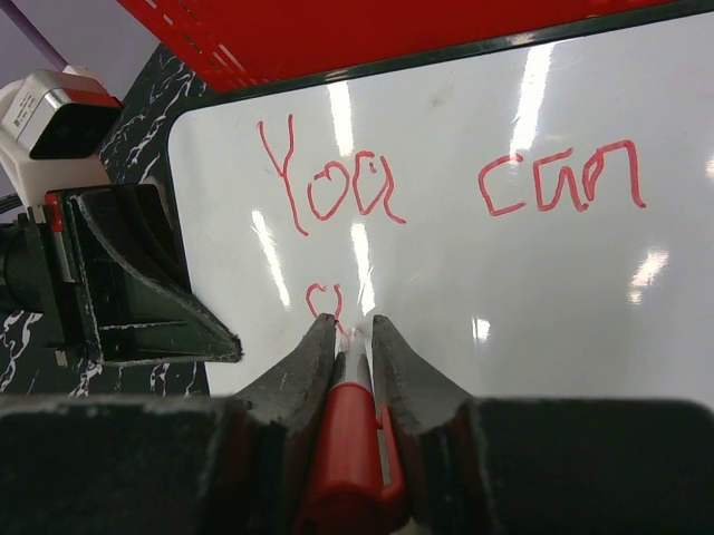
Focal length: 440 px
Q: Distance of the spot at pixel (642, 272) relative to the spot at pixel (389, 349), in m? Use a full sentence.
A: As the crow flies, the spot at pixel (389, 349) to the spot at pixel (642, 272) is 0.117 metres.
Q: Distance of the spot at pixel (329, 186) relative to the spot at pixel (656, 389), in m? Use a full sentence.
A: As the crow flies, the spot at pixel (656, 389) to the spot at pixel (329, 186) is 0.162 metres.
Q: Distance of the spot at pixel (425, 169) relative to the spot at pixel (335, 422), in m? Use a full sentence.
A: As the crow flies, the spot at pixel (335, 422) to the spot at pixel (425, 169) is 0.135 metres.
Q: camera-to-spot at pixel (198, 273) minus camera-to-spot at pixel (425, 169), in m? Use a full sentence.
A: Seen from the camera, the spot at pixel (198, 273) lies further off than the spot at pixel (425, 169) by about 0.060 metres.
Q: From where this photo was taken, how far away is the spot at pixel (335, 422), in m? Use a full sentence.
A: From where the picture was taken, the spot at pixel (335, 422) is about 0.081 metres away.
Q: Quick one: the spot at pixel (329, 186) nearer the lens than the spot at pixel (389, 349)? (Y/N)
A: N.
